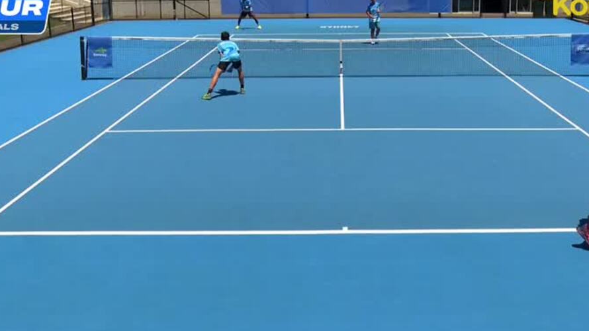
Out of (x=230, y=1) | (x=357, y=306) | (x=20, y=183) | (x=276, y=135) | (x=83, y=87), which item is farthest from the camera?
(x=230, y=1)

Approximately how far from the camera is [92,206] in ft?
37.9

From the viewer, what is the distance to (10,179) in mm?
13152

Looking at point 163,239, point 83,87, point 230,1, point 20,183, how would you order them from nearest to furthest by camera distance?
point 163,239, point 20,183, point 83,87, point 230,1

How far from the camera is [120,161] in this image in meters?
14.1

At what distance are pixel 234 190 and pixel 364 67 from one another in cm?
1462

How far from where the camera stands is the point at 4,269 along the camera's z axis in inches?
362

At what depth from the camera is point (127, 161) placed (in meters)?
14.1

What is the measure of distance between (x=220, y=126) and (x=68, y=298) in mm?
8934

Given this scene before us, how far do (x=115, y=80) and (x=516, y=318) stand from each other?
60.9ft

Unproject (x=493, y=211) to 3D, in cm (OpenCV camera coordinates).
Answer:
(272, 63, 1086)

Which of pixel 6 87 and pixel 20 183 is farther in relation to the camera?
pixel 6 87

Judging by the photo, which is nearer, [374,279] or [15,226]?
[374,279]

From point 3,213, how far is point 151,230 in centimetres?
237

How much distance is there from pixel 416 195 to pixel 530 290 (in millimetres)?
3700

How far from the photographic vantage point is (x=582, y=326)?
7.30 meters

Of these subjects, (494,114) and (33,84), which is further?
(33,84)

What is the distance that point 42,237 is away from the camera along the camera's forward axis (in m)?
10.3

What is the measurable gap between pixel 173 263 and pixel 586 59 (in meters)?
19.8

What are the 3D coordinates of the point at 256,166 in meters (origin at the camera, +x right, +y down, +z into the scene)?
(-0.64, 0.02, 13.61)

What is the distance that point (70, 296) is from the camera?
838cm

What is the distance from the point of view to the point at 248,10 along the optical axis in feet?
139

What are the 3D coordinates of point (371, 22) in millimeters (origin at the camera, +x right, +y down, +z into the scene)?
(3038, -5634, 31711)
